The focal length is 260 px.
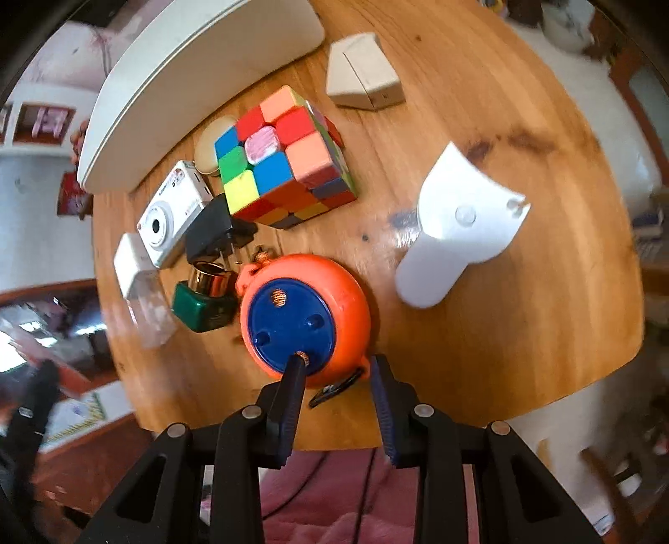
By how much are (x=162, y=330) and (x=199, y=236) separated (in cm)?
15.1

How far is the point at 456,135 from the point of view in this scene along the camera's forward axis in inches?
5.42

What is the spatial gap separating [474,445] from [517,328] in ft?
0.370

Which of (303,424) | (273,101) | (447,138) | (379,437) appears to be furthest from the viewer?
(303,424)

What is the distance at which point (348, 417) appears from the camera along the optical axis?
0.612 feet

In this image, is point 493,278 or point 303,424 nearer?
point 493,278

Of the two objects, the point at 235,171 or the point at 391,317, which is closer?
the point at 235,171

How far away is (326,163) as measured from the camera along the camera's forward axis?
11.2cm

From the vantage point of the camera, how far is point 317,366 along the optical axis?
0.486 feet

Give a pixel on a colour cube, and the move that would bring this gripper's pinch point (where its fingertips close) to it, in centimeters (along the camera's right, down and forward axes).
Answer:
(284,163), offset (-2.8, -10.4, -1.2)

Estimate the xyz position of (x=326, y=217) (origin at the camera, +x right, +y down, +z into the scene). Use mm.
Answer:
(-8, -54, 173)

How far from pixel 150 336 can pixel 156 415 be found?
161mm

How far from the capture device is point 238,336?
214mm

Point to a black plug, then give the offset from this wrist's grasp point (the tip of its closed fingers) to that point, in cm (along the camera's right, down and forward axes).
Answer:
(213, 230), offset (-9.4, -8.5, 4.2)

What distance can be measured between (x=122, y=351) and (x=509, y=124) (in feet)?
1.887

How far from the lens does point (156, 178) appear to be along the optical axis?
0.750 feet

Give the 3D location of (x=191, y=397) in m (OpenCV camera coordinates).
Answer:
(-0.175, 0.121, 0.255)

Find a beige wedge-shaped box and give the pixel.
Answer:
[364,73]

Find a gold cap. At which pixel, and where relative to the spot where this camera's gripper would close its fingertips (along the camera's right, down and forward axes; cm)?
[210, 281], offset (-9.6, -4.7, 4.5)

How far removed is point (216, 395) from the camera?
0.237 m

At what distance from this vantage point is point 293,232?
0.182 meters
